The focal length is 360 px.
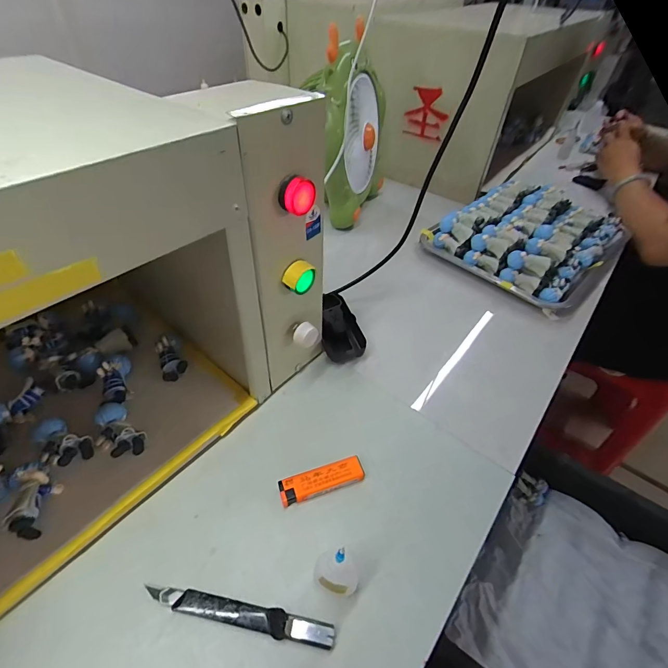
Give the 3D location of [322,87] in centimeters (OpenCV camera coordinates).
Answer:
(-1.6, -35.5, 52.3)

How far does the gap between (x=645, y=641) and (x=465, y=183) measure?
81.2cm

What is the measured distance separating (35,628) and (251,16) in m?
1.12

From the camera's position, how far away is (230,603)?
0.905ft

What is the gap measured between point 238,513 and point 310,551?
0.07m

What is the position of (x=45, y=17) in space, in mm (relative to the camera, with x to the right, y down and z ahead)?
(-1278, -1402, 1612)

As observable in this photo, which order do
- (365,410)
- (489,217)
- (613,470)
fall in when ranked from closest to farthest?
(365,410)
(489,217)
(613,470)

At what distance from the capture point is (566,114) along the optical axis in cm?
98.4

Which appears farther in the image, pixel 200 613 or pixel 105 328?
pixel 105 328

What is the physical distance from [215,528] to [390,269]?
44.5 centimetres

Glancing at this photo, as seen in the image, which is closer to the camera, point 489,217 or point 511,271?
point 511,271

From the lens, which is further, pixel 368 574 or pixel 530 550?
pixel 530 550

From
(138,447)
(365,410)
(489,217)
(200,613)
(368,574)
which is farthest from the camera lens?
(489,217)

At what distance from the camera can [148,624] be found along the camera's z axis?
0.887 ft

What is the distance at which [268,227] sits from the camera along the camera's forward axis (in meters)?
0.29

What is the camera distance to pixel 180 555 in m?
0.30

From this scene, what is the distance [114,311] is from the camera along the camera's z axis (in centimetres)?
46.0

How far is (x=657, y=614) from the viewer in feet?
1.92

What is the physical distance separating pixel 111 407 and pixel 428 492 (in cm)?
32.4

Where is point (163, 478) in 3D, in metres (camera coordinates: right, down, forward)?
(-0.157, 0.134, 0.336)

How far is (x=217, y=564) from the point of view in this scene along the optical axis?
300 millimetres

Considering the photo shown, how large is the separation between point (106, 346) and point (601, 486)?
816 mm

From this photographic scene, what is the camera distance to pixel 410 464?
0.37m
